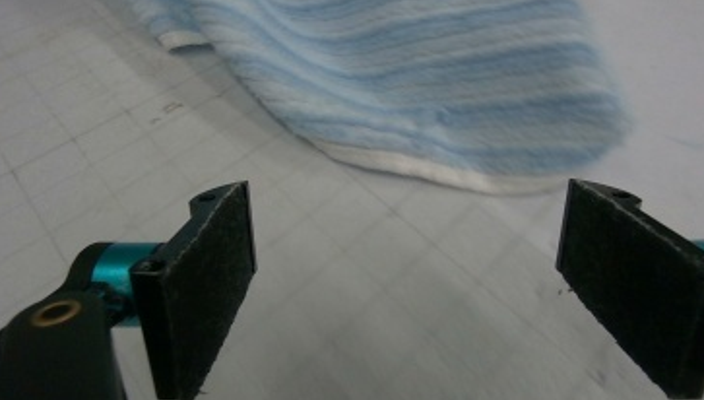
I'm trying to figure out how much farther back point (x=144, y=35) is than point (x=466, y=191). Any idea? 0.065 m
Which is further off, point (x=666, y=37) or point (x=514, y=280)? point (x=666, y=37)
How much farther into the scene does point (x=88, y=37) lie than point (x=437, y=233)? 0.075 m
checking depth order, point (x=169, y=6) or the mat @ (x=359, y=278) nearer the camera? the mat @ (x=359, y=278)
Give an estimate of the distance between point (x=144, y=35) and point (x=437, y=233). 0.188 m
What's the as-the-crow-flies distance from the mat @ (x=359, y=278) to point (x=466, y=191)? 0.054 m
